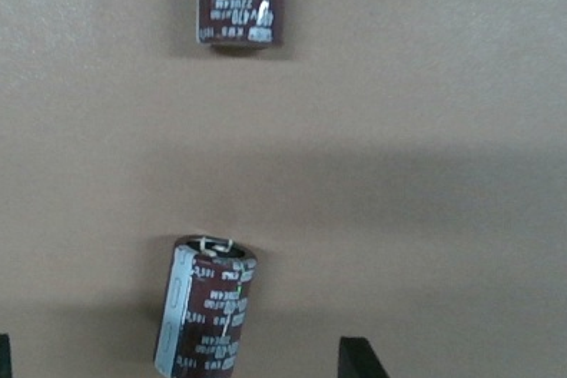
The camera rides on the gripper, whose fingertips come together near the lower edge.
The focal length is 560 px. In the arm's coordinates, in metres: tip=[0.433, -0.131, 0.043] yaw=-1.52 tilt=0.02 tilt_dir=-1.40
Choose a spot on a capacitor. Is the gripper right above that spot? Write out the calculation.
Capacitor: at (212, 269)
Spot straight below the gripper: (177, 334)
Gap right in the image ≈ 0.012 m
Gap up in the image ≈ 0.022 m
Image right, in the arm's axes = (cos(yaw), sin(yaw)) = (cos(-1.52), sin(-1.52)) = (0.051, -0.999)
Image up, in the arm's axes = (-sin(yaw), cos(yaw)) = (0.999, 0.051)
Move = gap right × image right + gap up × image up = 0.012 × (0.051, -0.999) + 0.022 × (0.999, 0.051) = (0.023, -0.011) m
Goal = tip + move = (0.433, -0.131) + (0.023, -0.011) = (0.456, -0.142) m
Length of the move = √(0.023² + (-0.011)²) = 0.025 m
Lined up (within 0.02 m)? 0.025 ≥ 0.02, so no
